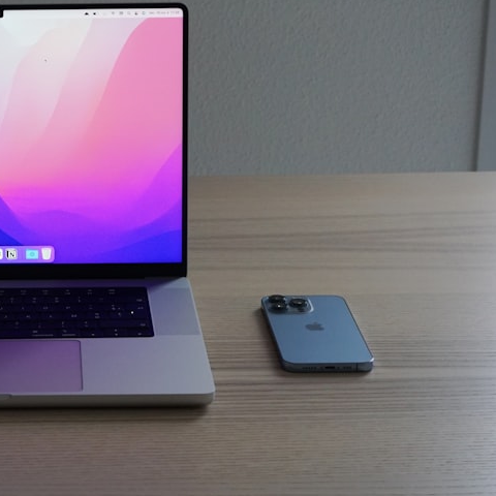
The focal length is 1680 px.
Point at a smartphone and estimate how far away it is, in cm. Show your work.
Pixel: (316, 334)
Endpoints: (261, 305), (372, 364)
Span in pixels = sqrt((372 - 261)^2 + (364 - 305)^2) = 126 px
True span ≈ 10.1 cm
Depth = focal length * true span / span in pixels = 1680 * 10.1 / 126 = 134.7 cm
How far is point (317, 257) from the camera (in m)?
1.53
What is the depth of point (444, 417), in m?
1.25
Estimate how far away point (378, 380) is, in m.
1.30
